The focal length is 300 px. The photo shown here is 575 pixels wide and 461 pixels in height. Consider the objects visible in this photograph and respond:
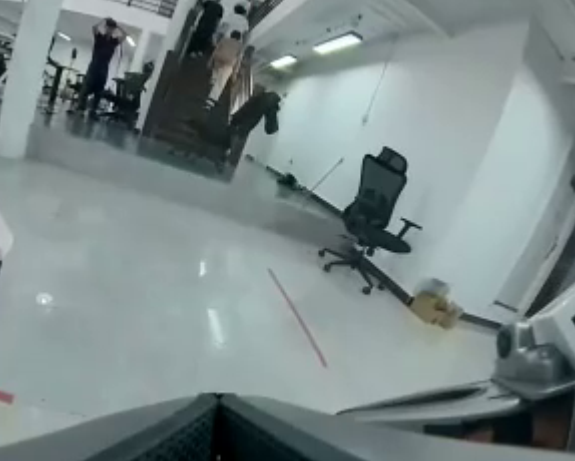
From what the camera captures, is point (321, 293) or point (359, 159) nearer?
point (321, 293)

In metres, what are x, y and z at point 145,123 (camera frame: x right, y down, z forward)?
(-1.822, -1.470, 3.599)

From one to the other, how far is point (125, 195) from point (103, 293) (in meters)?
1.335

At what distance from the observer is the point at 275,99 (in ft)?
10.214

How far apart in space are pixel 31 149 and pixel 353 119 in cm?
378.6

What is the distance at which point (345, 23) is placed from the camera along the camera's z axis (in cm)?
384.5

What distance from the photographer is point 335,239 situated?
3150 mm

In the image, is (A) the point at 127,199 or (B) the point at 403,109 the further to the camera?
(B) the point at 403,109

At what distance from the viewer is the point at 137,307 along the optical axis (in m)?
1.038

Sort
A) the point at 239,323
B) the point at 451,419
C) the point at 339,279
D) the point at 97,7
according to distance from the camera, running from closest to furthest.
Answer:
the point at 451,419
the point at 239,323
the point at 339,279
the point at 97,7

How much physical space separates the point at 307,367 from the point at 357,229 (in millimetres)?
1551

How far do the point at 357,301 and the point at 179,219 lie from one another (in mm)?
1441

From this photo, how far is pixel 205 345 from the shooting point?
1042mm

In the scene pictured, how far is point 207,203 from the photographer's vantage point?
265.3 cm

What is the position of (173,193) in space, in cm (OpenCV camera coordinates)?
(-99.1, -34.1, 251.6)

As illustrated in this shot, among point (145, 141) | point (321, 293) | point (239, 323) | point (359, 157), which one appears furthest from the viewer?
point (359, 157)

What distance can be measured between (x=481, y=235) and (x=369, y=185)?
114.6 cm

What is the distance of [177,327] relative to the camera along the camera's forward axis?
3.453ft

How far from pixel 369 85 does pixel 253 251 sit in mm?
3041

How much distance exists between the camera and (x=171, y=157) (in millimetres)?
2890

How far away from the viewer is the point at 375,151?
3.563 meters

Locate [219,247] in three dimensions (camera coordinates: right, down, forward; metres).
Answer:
(-0.451, 0.113, 1.981)
